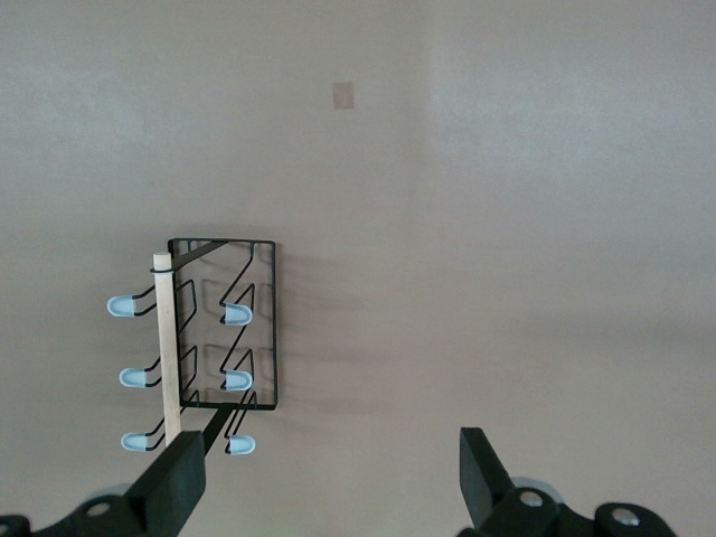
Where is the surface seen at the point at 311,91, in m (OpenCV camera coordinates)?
(-0.057, -0.208, 0.494)

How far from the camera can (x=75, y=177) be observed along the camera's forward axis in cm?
52.0

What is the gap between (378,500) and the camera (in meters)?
0.626

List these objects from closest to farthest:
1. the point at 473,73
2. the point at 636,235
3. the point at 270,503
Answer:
the point at 473,73, the point at 636,235, the point at 270,503

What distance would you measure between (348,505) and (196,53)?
24.67 inches

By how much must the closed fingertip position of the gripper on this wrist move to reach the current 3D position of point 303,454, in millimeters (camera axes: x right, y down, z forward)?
(-71, 193, 444)

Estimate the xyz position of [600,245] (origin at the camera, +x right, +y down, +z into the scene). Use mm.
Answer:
(296, -35, 534)

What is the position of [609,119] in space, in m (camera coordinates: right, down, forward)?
(0.287, -0.179, 0.498)

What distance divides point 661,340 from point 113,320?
2.352 ft

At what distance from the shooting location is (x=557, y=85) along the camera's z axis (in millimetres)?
490

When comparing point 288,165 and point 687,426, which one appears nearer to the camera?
point 288,165

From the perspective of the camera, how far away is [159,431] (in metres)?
0.599

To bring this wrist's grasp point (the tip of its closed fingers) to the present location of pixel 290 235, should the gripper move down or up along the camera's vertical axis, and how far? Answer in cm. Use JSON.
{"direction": "up", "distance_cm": 10.9}

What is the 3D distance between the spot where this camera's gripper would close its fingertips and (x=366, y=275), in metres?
0.386

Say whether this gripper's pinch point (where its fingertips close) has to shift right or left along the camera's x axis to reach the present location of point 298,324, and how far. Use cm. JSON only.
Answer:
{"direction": "left", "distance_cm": 7.2}

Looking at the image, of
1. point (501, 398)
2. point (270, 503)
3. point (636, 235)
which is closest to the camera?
point (636, 235)

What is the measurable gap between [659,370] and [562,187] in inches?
11.20

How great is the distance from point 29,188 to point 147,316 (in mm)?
206

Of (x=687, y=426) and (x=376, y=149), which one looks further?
(x=687, y=426)

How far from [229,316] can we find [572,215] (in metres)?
0.414

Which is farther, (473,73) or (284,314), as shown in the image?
(284,314)

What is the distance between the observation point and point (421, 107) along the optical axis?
49.7 cm

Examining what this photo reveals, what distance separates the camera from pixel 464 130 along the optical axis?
1.649ft

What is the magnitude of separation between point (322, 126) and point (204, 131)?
13.9 cm

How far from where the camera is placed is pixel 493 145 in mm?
507

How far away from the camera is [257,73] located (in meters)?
0.490

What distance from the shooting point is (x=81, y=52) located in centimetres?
48.6
